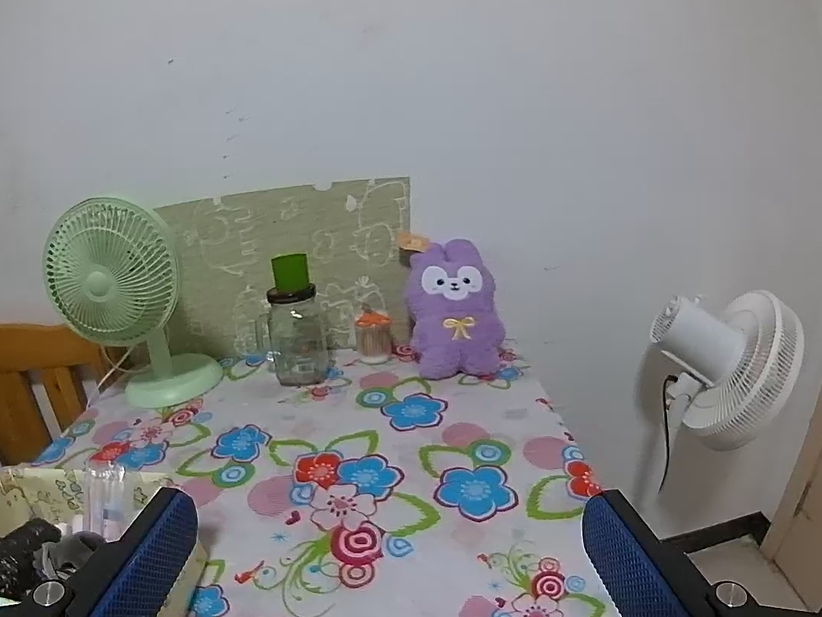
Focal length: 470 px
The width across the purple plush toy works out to 124 millimetres.
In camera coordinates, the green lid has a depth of 634 millimetres.
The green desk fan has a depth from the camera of 521 millimetres.
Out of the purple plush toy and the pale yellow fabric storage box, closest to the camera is the pale yellow fabric storage box.
